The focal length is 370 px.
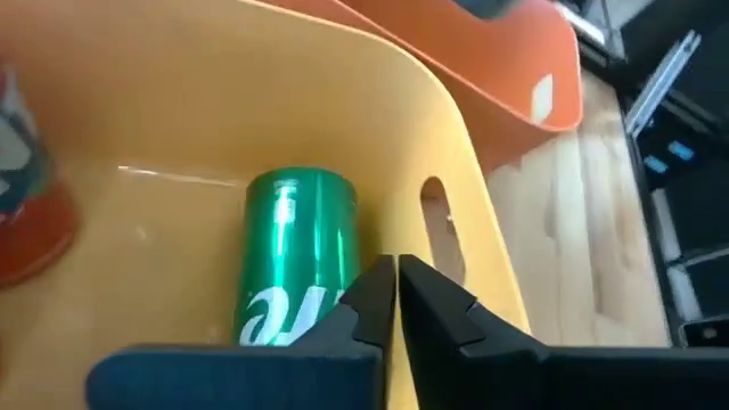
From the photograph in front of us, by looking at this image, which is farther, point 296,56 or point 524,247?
point 524,247

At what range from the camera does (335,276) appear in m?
0.172

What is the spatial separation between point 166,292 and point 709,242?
2.006ft

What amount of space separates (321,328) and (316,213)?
0.122m

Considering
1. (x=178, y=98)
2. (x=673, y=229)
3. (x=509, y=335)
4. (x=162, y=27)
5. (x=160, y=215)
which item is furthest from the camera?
(x=673, y=229)

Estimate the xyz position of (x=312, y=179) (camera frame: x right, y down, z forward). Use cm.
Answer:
(-2.8, -1.5, 19.2)

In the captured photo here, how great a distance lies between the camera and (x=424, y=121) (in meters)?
0.188

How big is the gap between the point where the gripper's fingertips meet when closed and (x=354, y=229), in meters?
0.091

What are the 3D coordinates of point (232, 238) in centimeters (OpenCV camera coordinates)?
(-8.4, 1.9, 23.0)

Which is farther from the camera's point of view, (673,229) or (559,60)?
(673,229)

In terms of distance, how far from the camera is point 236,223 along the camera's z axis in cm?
23.6

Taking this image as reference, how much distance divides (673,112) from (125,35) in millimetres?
727

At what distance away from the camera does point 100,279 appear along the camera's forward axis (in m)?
0.192

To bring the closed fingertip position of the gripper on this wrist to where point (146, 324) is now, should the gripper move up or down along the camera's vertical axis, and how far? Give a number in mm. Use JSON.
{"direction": "down", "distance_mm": 41}

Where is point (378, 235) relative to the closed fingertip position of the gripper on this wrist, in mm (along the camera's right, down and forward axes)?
(-3, -2, 120)

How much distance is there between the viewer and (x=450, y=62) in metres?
0.327

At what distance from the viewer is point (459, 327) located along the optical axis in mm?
63

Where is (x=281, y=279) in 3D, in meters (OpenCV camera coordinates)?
(-0.038, 0.032, 0.165)

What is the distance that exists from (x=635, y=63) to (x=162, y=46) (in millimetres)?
654

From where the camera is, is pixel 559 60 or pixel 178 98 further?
pixel 559 60

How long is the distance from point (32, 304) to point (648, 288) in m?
0.499

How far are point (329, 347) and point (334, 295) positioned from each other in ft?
0.370

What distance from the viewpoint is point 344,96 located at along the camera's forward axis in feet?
0.622

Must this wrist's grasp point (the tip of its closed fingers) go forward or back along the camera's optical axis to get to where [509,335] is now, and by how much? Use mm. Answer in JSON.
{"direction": "back", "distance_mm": 49}

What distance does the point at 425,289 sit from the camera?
80mm

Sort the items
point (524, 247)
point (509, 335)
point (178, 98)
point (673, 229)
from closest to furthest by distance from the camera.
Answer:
point (509, 335) → point (178, 98) → point (524, 247) → point (673, 229)

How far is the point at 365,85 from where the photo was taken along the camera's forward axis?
0.185 meters
